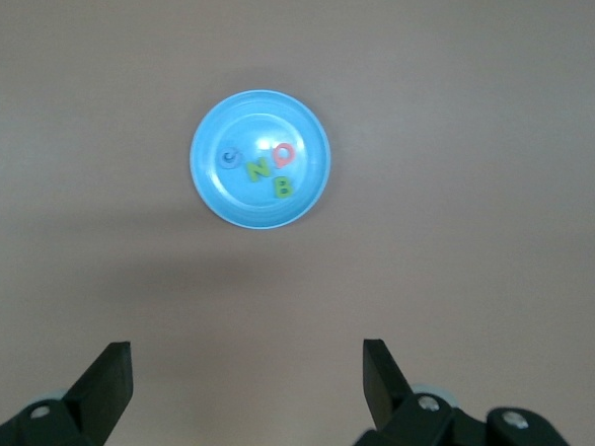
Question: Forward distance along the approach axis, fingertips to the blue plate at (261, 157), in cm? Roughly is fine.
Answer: Around 42cm.

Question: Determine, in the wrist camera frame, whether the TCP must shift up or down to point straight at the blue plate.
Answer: Up.

